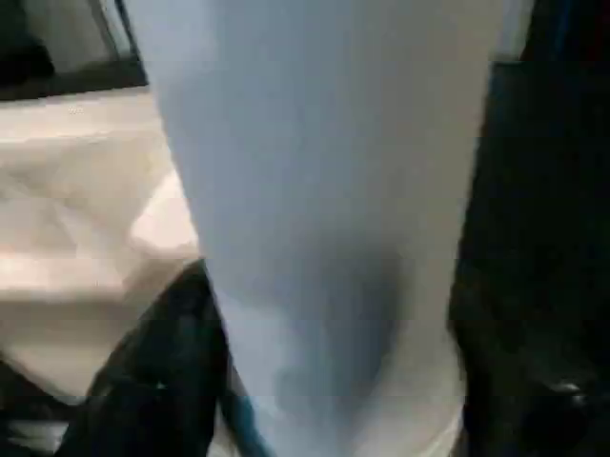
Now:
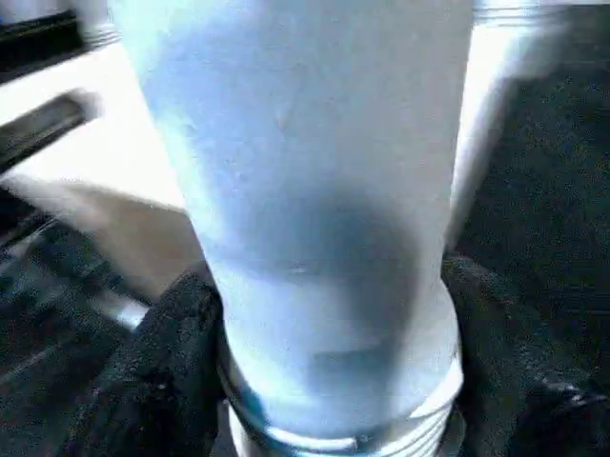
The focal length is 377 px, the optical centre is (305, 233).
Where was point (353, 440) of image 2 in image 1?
out of view
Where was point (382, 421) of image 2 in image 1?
out of view
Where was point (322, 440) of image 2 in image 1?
out of view
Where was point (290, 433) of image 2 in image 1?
out of view
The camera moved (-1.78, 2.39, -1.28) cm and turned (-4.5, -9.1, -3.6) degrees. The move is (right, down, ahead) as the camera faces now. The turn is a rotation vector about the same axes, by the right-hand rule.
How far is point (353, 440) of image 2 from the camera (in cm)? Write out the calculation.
Same point in image 1: out of view, so can't triangulate
Depth ≈ 7.2 cm
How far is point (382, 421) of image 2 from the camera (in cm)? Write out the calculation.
Same point in image 1: out of view, so can't triangulate
Depth ≈ 7.1 cm
